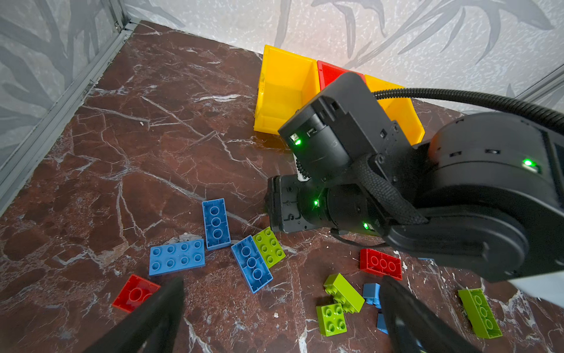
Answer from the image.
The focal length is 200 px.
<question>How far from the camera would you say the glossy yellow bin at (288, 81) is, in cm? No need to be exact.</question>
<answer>48</answer>
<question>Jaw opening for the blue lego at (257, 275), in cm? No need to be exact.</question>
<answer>3</answer>
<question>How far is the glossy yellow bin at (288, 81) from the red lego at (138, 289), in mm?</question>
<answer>461</answer>
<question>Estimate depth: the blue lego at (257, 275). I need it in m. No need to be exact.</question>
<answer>0.27</answer>
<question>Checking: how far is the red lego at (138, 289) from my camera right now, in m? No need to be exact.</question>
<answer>0.23</answer>
